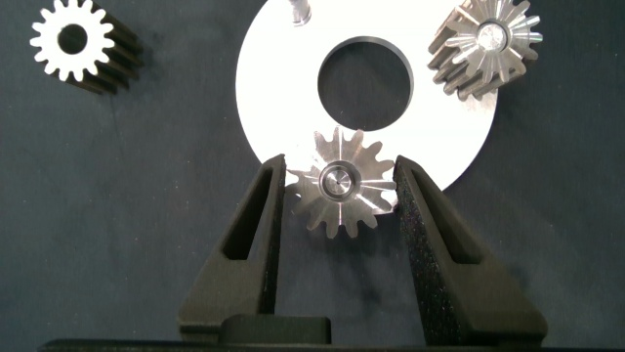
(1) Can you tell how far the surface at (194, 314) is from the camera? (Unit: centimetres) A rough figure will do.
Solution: 7 cm
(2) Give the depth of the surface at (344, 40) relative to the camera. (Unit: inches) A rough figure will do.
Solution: 7 in
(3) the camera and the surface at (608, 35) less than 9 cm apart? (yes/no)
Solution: no
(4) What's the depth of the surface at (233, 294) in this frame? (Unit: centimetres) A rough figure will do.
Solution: 7 cm
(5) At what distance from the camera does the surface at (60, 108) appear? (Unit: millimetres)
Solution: 181 mm
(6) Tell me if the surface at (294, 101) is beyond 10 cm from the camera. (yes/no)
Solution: yes
